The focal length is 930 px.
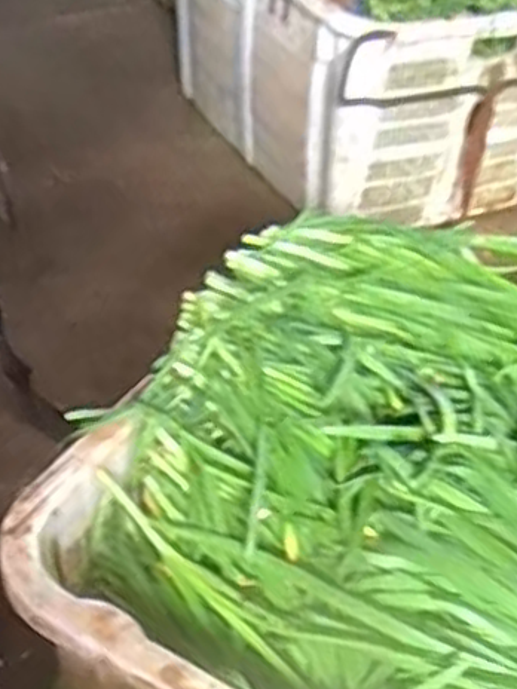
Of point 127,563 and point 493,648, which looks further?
point 127,563

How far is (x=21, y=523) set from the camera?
0.572 meters

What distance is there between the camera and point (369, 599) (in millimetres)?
536

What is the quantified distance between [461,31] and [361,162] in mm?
216

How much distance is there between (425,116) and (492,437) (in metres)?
0.868

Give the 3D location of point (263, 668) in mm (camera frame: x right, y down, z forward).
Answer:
(3, 204, 566)

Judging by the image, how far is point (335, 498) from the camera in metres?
0.576

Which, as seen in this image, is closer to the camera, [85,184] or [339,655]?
[339,655]

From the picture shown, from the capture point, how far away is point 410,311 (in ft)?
2.266

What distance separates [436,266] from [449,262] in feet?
0.046

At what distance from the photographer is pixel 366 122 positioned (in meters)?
1.336

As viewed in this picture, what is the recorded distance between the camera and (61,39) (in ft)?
6.616

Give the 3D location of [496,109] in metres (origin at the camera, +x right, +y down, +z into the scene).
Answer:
(0.350, -0.342, 1.404)

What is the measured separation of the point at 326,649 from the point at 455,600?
8.3 centimetres

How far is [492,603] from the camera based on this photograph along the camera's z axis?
51.6cm

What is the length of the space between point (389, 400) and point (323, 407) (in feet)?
0.157

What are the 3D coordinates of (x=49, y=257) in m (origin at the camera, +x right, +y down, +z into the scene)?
(-0.317, -0.129, 1.437)

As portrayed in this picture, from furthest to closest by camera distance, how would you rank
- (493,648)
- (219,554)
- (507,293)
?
(507,293) > (219,554) > (493,648)

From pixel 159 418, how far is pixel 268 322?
11.1 cm

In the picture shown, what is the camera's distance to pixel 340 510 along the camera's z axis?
0.567m

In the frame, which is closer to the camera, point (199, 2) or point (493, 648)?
point (493, 648)

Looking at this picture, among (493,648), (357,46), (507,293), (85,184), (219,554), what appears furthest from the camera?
(85,184)

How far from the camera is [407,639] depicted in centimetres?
51.7
